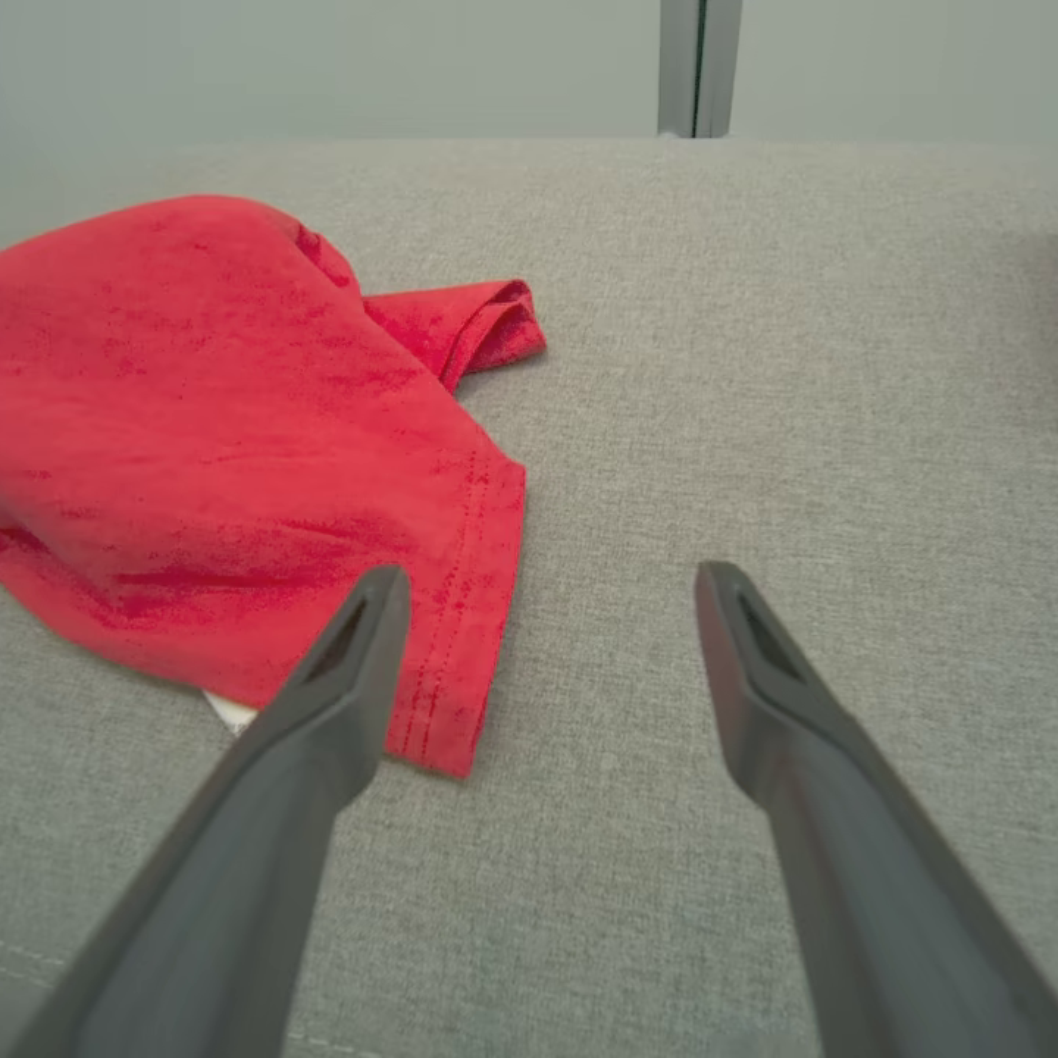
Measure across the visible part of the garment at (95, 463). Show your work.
True size ≈ 14.5 cm
Endpoints: (61, 634), (149, 205)
Size in pixels = sqrt((149 - 61)^2 + (634 - 205)^2) = 438 px
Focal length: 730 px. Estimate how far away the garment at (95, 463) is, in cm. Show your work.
Distance = focal length * true size / size in pixels = 730 * 14.5 / 438 = 24.2 cm
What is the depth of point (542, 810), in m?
0.184
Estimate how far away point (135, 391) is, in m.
0.231
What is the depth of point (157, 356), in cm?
23.5
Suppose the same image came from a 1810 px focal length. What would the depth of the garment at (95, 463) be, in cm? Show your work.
Distance = focal length * true size / size in pixels = 1810 * 14.5 / 438 = 59.9 cm
